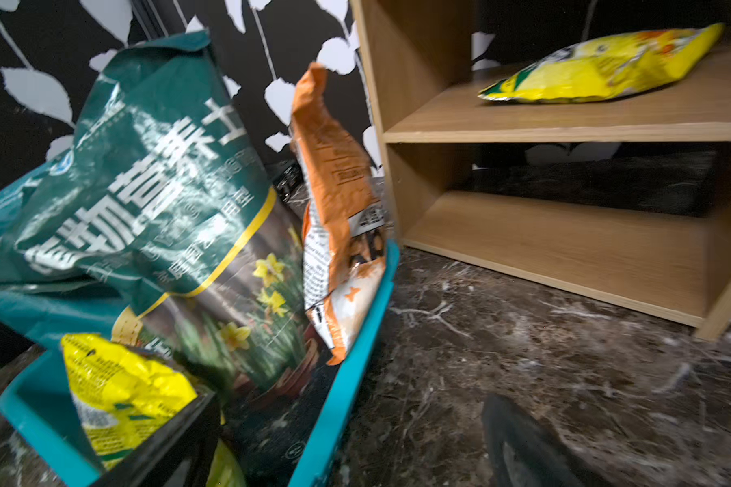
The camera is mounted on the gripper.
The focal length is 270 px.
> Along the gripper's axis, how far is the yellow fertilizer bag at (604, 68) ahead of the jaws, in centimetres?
20.4 cm
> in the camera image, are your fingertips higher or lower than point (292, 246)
lower
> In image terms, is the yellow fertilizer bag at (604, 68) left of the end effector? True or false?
false
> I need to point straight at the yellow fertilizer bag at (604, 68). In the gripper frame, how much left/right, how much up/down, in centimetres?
right 21.1 cm; up 11.3 cm
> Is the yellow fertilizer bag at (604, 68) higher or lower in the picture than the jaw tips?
higher
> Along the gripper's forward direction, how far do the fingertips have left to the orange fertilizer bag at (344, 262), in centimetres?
11.2 cm
